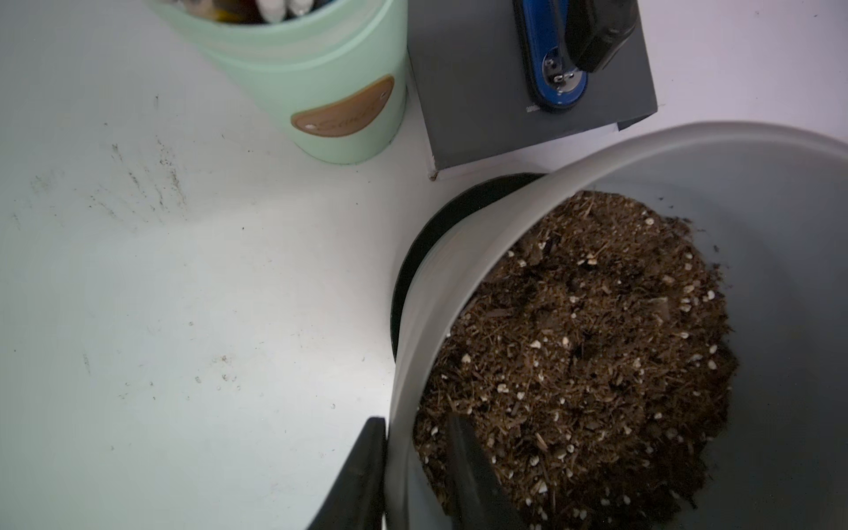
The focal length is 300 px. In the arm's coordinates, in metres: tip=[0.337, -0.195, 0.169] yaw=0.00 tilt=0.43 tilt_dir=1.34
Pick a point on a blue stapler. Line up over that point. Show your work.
Blue stapler: at (551, 68)
Going straight down, the gripper lands at: (399, 315)
Error right in the picture ≈ 0.102 m
Error up in the picture ≈ 0.168 m
Picture right, in the arm's axes = (cos(yaw), sin(yaw)) = (cos(0.00), sin(0.00)) = (1.000, 0.000)
Picture up, in the arm's axes = (-sin(yaw), cos(yaw)) = (0.000, 1.000)
Move = error right × picture right + error up × picture up = 0.102 × (1.000, 0.000) + 0.168 × (0.000, 1.000) = (0.102, 0.168) m
New position = tip + move = (0.337, -0.195) + (0.102, 0.168) = (0.439, -0.027) m
Length of the move = √(0.102² + 0.168²) = 0.197 m
Lined up before the move (within 0.02 m)? 0.197 ≥ 0.02, so no
